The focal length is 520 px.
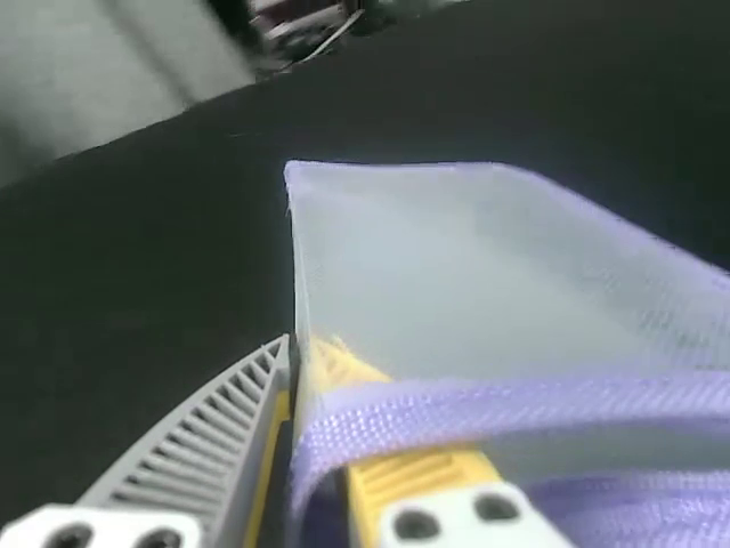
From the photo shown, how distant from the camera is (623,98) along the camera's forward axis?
0.313m

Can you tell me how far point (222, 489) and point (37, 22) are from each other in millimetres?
393

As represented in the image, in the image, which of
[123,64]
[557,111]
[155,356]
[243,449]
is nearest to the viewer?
[243,449]

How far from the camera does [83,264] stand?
0.299 metres

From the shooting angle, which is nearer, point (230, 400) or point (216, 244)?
point (230, 400)

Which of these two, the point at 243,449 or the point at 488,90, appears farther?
the point at 488,90

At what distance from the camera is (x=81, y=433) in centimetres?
24.1

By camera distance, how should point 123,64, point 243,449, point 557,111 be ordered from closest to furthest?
1. point 243,449
2. point 557,111
3. point 123,64

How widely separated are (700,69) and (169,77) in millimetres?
371

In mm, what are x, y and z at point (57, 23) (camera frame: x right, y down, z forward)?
(-206, -170, 362)

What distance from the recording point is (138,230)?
30.8 cm

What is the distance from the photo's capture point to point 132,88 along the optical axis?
15.91 inches

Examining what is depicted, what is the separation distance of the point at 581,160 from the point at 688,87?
9.1 cm

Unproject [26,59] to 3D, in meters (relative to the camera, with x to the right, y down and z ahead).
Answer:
(-0.230, -0.146, 0.366)

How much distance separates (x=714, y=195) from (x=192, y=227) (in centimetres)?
28.2

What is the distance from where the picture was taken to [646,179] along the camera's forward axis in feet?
0.910

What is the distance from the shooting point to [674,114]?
0.986ft

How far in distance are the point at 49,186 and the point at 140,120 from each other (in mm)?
106

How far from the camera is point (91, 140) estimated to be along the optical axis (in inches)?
16.35

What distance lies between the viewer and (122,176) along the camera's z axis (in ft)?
1.105

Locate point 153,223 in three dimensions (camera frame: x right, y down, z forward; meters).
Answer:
(-0.118, -0.026, 0.310)

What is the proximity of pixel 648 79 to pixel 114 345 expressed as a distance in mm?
345

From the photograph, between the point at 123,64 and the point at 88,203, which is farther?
the point at 123,64
